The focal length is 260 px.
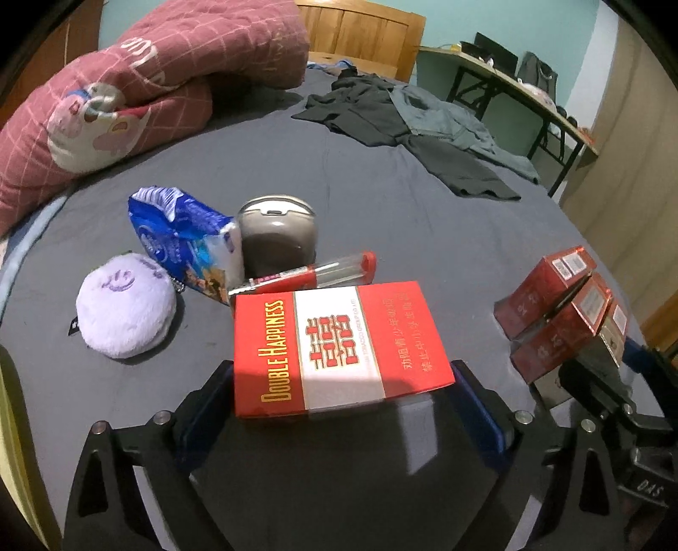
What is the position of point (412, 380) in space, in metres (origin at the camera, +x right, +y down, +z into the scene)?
(0.024, 0.034, 0.091)

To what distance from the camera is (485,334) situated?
15.6 centimetres

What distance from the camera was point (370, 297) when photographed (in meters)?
0.11

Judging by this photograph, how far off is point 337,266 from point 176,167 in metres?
0.23

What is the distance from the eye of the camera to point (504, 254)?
0.21m

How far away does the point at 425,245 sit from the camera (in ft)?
0.65

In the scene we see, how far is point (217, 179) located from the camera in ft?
0.69

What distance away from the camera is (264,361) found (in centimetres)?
9.0

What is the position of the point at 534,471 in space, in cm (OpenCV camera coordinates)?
(4.6, 4.5, 4.1)

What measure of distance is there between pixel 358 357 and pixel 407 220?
0.15m

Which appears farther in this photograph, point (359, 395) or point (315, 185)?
point (315, 185)

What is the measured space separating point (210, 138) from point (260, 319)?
291mm

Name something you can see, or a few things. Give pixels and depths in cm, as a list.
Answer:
- red-and-white carton (339, 348): 9.6 cm
- grey pouch (278, 233): 12.2 cm
- red-capped tube (322, 273): 12.3 cm
- purple plush (125, 313): 9.6 cm
- blue tissue pack (187, 241): 11.0 cm

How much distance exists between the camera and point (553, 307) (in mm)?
122

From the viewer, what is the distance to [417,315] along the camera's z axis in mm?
108

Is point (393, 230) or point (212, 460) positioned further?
point (393, 230)

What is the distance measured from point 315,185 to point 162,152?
0.21 meters

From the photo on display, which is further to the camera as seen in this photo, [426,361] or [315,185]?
[315,185]
